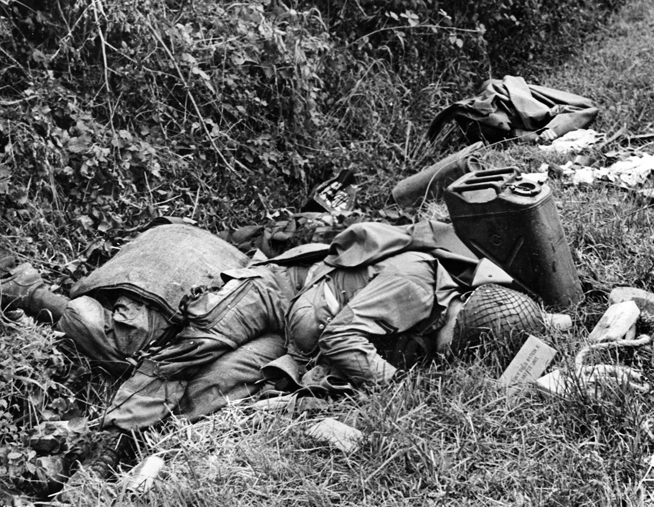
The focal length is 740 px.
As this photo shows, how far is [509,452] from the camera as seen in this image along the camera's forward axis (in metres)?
3.05

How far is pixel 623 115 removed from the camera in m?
5.87

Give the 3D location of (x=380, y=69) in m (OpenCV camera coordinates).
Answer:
(0.47, -1.62, 6.54)

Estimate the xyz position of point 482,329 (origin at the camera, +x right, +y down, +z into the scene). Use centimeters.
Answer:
(75, 37, 361)

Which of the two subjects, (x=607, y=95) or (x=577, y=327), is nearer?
(x=577, y=327)

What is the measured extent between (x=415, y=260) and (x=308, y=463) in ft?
4.38

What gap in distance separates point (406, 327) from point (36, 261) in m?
2.22

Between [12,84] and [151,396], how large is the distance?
237cm

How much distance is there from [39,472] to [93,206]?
6.12 ft

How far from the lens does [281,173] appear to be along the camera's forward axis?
5664 millimetres

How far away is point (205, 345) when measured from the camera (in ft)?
12.5

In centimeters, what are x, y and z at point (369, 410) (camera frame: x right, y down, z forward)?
(19, 69, 329)

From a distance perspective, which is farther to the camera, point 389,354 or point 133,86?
point 133,86

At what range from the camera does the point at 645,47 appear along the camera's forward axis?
7504 mm

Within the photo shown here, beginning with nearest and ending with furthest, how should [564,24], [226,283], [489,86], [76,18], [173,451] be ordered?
1. [173,451]
2. [226,283]
3. [76,18]
4. [489,86]
5. [564,24]

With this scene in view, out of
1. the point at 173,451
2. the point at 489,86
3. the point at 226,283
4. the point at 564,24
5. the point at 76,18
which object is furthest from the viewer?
the point at 564,24

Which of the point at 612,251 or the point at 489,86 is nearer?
the point at 612,251

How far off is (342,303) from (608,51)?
525 centimetres

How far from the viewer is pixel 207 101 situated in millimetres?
5441

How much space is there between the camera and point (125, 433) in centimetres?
367

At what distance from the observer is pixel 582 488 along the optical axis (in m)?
2.76

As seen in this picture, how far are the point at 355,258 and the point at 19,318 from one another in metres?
1.83

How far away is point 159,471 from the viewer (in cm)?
324
